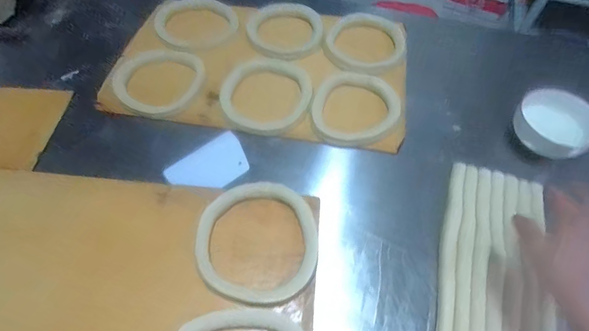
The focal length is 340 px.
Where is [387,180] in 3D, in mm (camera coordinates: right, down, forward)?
(194, 32, 710)

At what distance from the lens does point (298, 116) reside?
0.79 metres

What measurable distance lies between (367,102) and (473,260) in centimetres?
37.2

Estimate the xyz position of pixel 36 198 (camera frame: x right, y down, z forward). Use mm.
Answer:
(-500, 63, 660)

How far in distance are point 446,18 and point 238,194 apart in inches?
21.38

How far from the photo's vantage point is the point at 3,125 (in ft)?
3.20

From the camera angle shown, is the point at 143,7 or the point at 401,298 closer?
the point at 401,298

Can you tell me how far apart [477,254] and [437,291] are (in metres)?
0.09

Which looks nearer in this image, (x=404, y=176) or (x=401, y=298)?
(x=401, y=298)

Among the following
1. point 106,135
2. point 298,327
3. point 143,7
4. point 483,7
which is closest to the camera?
point 298,327

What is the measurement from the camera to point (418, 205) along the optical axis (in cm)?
67.2

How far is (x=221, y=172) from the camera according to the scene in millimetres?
713

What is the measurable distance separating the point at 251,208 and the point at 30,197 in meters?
0.43

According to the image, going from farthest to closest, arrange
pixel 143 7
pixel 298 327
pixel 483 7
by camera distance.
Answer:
1. pixel 143 7
2. pixel 483 7
3. pixel 298 327

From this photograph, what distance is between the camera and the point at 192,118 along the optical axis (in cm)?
84.5

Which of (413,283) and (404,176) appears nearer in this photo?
(413,283)

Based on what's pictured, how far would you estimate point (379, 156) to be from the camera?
734 mm

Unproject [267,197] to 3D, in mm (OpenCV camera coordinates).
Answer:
(-51, 60, 638)

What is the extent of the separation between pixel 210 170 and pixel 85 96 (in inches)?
27.45

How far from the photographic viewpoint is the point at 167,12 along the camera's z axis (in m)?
1.10

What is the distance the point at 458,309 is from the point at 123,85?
88.8 cm

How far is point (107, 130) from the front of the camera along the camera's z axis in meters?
0.87

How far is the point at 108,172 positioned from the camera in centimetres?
88.7
